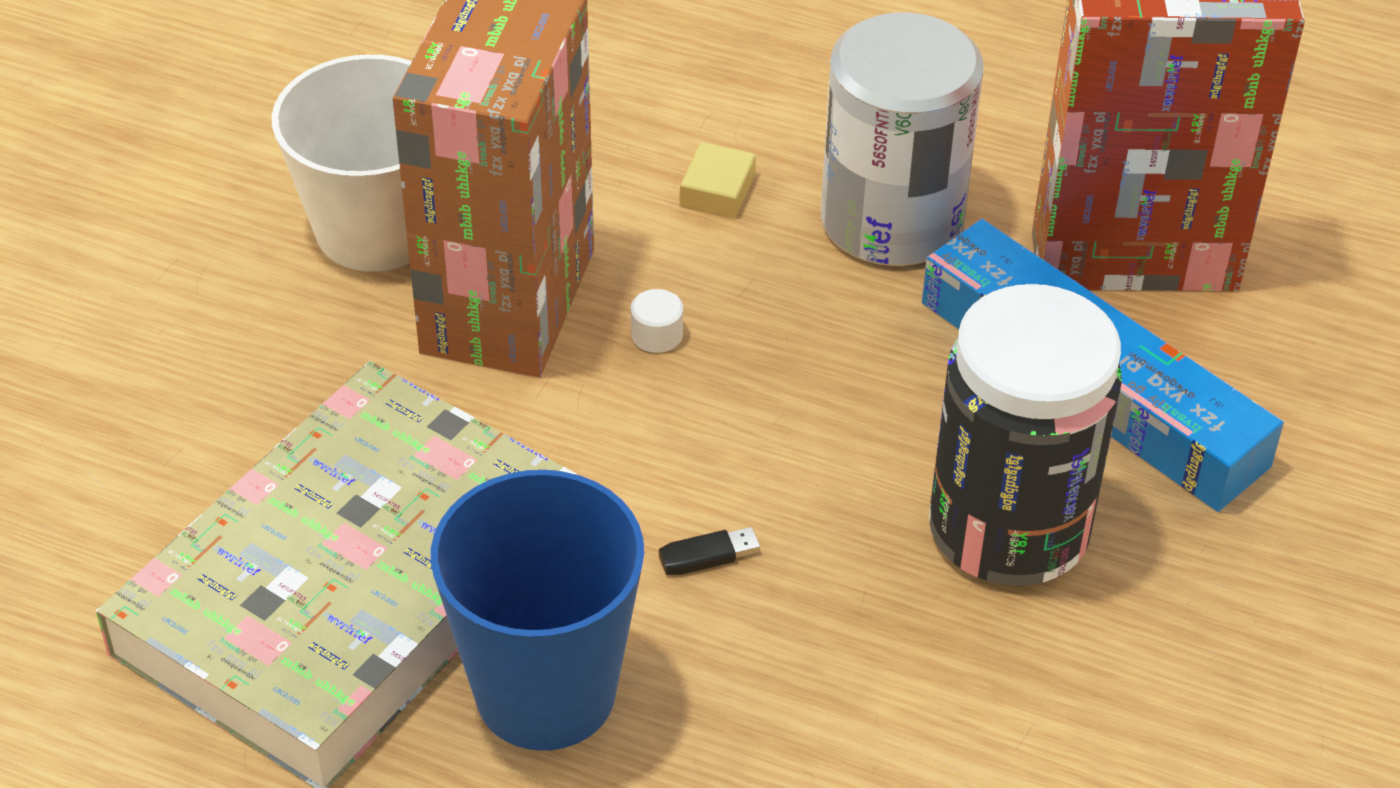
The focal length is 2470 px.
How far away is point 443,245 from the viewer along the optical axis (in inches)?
45.08

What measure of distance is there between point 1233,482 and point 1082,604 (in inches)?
3.75

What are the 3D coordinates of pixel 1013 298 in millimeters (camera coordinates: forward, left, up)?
(1057, -134, 41)

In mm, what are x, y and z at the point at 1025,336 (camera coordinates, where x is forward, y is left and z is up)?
(1042, -137, 24)

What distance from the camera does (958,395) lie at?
1.046m

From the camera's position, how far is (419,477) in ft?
3.640

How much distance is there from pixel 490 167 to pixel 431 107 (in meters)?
0.039

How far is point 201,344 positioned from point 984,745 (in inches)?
17.06

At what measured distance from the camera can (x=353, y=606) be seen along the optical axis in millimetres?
1060

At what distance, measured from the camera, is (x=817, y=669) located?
1.080 m

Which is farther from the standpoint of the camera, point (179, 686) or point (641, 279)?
point (641, 279)

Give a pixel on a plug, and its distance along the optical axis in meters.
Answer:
[707, 551], 1.114 meters

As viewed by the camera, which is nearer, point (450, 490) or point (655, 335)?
point (450, 490)

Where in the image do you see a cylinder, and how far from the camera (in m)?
[656,320], 1.194 m

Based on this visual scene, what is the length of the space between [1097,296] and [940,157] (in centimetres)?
10.1

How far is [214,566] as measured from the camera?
3.523ft

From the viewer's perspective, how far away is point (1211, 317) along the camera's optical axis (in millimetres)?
1229

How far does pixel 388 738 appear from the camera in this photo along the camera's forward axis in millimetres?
1053

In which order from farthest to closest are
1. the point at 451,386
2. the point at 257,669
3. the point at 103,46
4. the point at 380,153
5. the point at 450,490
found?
1. the point at 103,46
2. the point at 380,153
3. the point at 451,386
4. the point at 450,490
5. the point at 257,669
